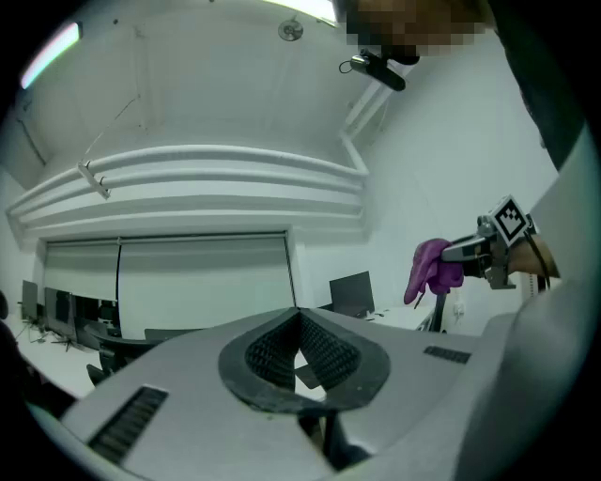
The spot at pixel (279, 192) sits 1.31 meters from the camera.
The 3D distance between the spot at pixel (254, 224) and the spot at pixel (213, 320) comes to 0.93 meters.
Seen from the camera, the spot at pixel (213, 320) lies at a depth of 1.00 meters.
